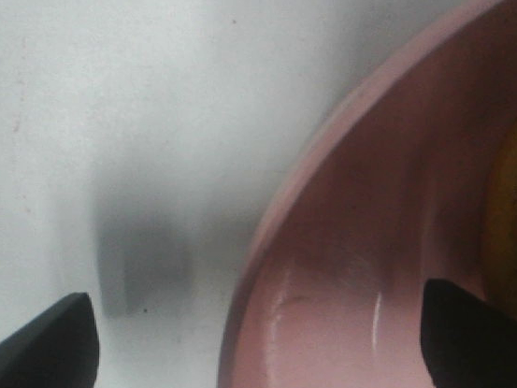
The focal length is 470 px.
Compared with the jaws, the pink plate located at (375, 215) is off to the right.
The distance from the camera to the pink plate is 4.9 inches.
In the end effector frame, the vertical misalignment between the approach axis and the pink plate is 0.9 inches up.
